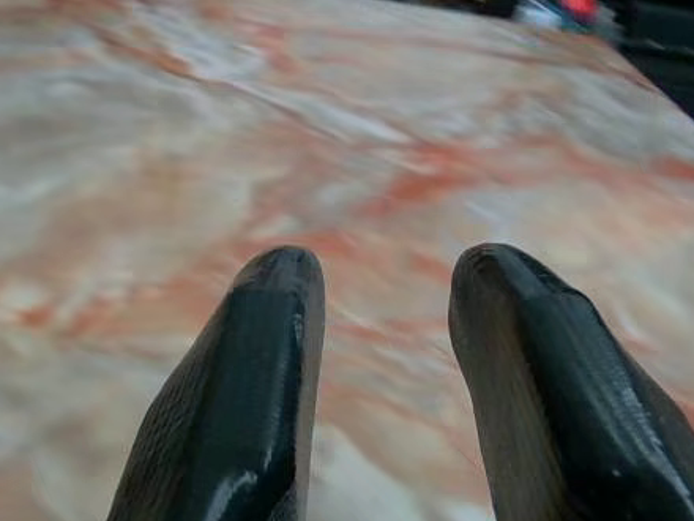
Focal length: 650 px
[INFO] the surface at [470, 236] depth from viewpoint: 34.6 centimetres
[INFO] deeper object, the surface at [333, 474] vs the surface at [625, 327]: the surface at [625, 327]
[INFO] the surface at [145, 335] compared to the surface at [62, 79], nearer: the surface at [145, 335]
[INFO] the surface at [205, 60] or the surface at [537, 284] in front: the surface at [537, 284]
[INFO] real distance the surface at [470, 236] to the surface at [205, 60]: 27.0 centimetres
